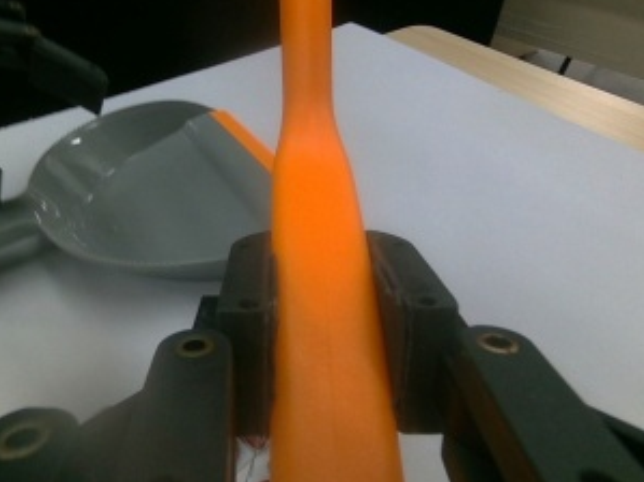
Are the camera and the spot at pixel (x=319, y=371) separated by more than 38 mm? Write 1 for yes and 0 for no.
1
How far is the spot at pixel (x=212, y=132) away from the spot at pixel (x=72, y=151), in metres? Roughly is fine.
~0.10 m.
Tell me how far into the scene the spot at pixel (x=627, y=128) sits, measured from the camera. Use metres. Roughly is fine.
~0.38 m.
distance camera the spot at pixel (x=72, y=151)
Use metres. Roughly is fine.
~0.28 m.
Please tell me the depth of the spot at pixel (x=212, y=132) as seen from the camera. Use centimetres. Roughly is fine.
~34 cm.
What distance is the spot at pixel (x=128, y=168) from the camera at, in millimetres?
~311 mm.
